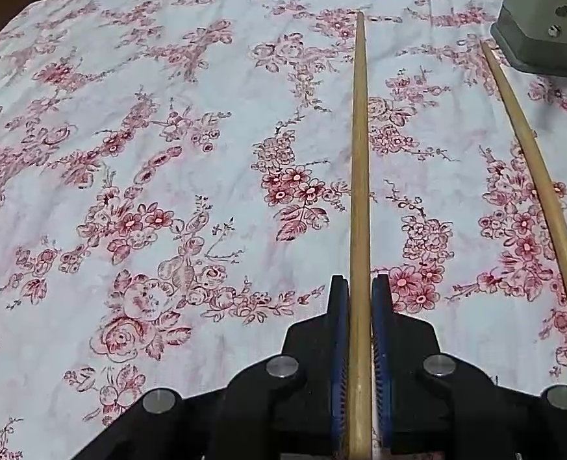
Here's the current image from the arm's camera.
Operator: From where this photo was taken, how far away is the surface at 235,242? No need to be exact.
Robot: 15 cm from the camera.
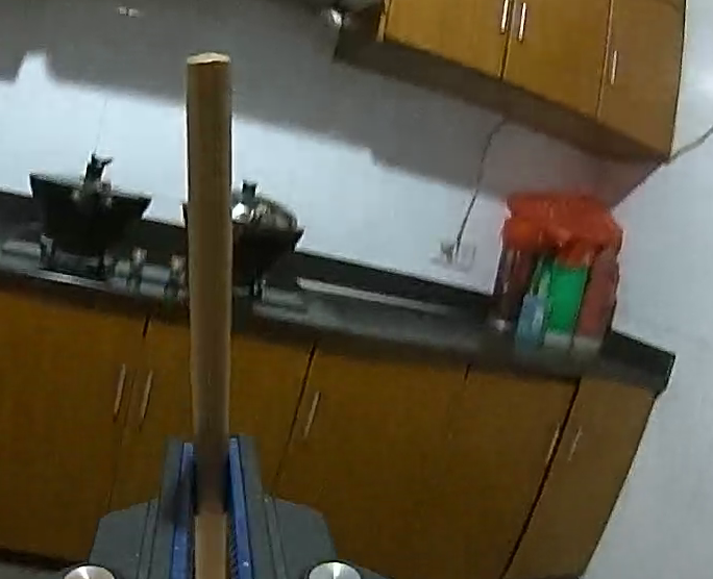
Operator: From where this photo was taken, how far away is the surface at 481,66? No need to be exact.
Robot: 171 cm from the camera.
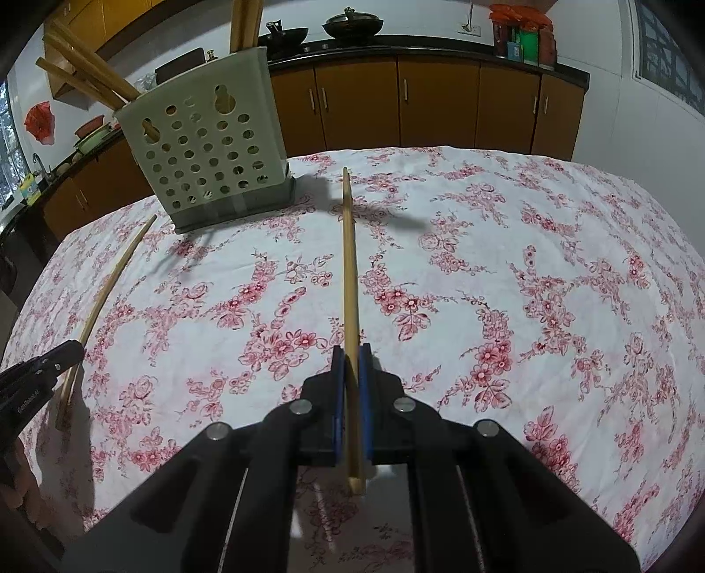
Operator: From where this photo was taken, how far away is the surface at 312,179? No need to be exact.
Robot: 26 cm from the camera.
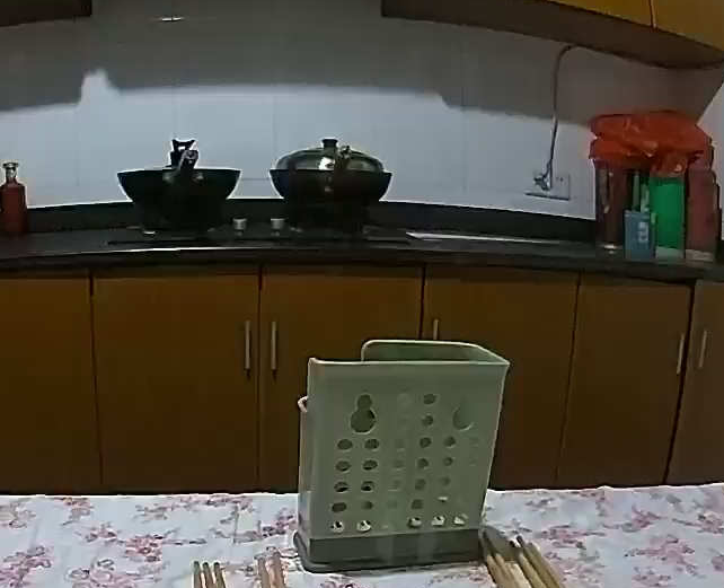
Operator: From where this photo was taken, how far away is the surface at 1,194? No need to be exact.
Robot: 189 cm from the camera.
